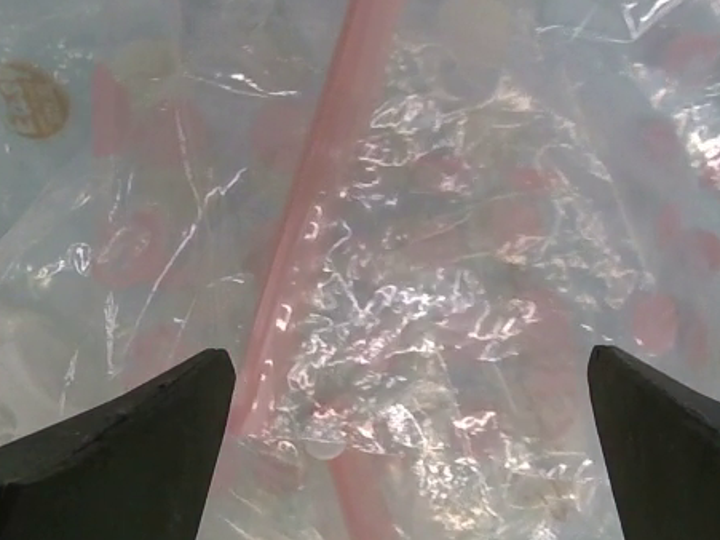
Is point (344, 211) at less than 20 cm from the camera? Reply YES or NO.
NO.
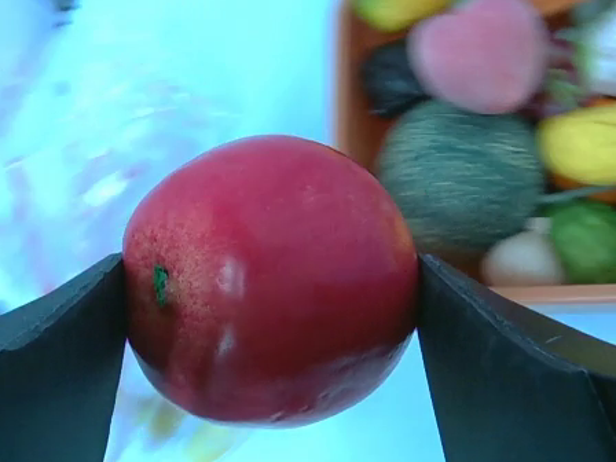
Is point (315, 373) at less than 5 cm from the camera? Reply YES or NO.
NO.
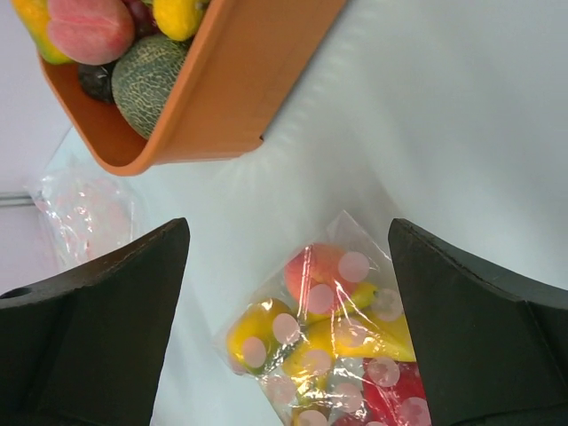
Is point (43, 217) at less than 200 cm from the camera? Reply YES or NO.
YES.
